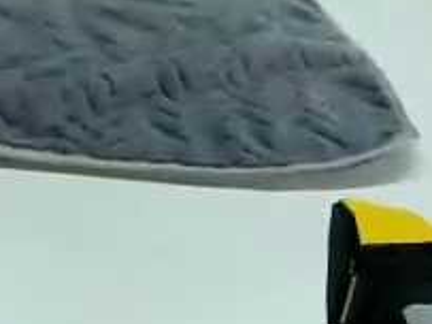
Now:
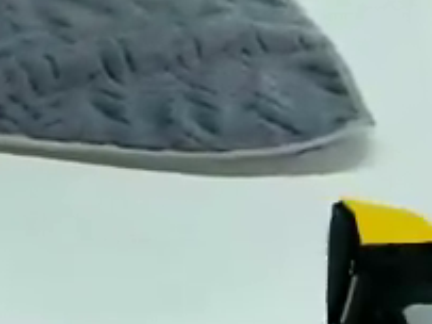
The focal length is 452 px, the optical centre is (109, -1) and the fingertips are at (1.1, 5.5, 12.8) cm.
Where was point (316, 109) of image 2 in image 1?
[363, 123]
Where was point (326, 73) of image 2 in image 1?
[369, 88]
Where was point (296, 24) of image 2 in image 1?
[334, 40]
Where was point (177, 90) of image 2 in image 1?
[230, 108]
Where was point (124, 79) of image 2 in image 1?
[178, 97]
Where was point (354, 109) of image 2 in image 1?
[398, 123]
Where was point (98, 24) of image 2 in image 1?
[145, 42]
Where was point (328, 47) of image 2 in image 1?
[368, 63]
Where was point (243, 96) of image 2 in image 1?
[295, 112]
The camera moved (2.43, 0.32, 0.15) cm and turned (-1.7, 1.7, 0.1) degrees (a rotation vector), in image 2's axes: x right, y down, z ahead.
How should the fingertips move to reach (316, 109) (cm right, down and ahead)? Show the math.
Same point in image 1: (363, 123)
Lens distortion: too large to triangulate
Depth by eye ≈ 23.6 cm
Right of the camera ≈ 12.0 cm
Down from the camera ≈ 6.4 cm
Offset = (right, down, depth) - fingertips = (12.0, 6.4, 23.6) - (1.1, 5.5, 12.8) = (10.9, 0.9, 10.8) cm
If I closed now, would that point be between the fingertips? no
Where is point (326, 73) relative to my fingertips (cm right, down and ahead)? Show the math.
Same point in image 1: (369, 88)
Lens distortion: too large to triangulate
Depth by eye ≈ 27.3 cm
Right of the camera ≈ 14.4 cm
Down from the camera ≈ 4.9 cm
Offset = (right, down, depth) - fingertips = (14.4, 4.9, 27.3) - (1.1, 5.5, 12.8) = (13.3, -0.6, 14.5) cm
If I closed now, would that point be between the fingertips? no
